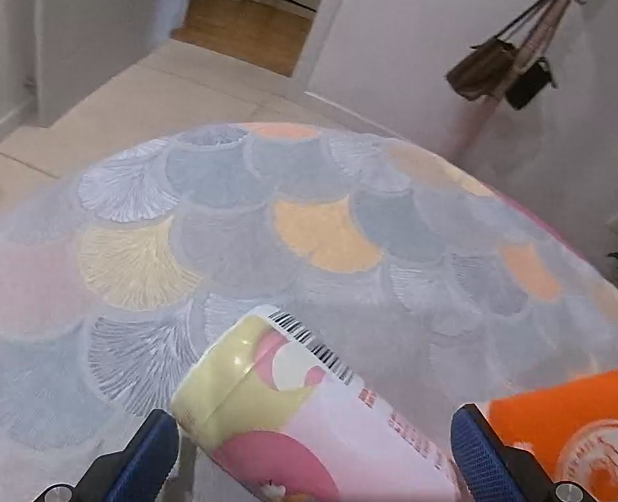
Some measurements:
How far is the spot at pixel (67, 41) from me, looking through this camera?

105.7 centimeters

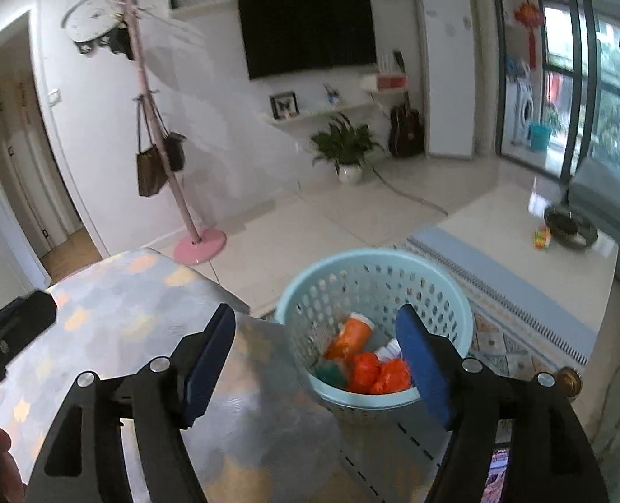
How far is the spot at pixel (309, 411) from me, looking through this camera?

23.1 centimeters

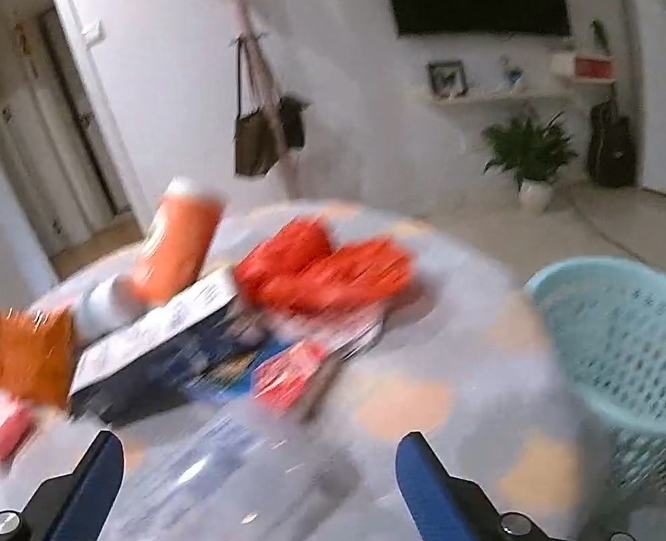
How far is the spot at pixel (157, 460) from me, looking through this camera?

21.8 centimeters

